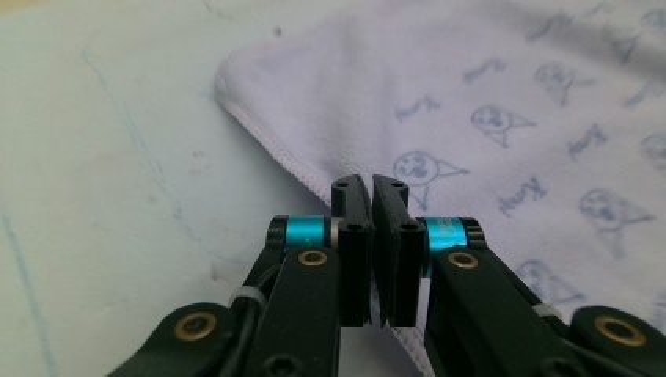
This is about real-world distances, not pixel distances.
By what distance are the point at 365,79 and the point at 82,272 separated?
141mm

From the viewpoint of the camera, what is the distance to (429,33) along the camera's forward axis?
0.635 feet

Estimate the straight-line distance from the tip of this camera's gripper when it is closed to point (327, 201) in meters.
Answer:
0.012

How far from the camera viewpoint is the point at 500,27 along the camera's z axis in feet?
0.651

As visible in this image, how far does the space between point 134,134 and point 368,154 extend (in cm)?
10.4

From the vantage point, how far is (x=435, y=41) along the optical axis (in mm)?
191

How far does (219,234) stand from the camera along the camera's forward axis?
129 millimetres

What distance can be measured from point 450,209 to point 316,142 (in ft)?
0.199

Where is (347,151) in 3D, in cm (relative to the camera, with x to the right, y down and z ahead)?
(0.6, -1.5, 13.6)

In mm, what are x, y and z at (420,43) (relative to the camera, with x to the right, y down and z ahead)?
(48, -81, 190)

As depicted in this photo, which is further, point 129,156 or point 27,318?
point 129,156

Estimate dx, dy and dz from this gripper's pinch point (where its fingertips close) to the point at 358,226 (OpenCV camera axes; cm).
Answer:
(-0.4, 0.2, -3.3)

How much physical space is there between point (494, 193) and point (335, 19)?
13.3 cm

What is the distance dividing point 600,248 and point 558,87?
0.094 metres

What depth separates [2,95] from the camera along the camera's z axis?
15.8cm

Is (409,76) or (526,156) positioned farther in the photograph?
(409,76)

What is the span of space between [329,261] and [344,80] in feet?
0.388

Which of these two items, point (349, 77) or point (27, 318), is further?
point (349, 77)

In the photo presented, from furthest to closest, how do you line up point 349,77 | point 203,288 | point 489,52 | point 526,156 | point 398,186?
point 489,52 > point 349,77 > point 526,156 > point 203,288 > point 398,186

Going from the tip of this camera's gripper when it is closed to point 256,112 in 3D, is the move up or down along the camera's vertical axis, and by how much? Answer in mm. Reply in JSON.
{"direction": "up", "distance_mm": 42}

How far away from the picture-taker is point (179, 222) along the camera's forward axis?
0.430ft

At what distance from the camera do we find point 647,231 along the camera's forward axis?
0.137m

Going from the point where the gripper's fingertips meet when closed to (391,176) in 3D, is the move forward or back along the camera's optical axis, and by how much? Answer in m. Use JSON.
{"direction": "forward", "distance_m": 0.021}

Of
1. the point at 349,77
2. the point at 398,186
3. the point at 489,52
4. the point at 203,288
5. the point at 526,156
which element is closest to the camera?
the point at 398,186

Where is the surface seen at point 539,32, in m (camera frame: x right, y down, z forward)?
(0.119, -0.091, 0.196)

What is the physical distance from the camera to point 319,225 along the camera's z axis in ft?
0.277

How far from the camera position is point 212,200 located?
0.448ft
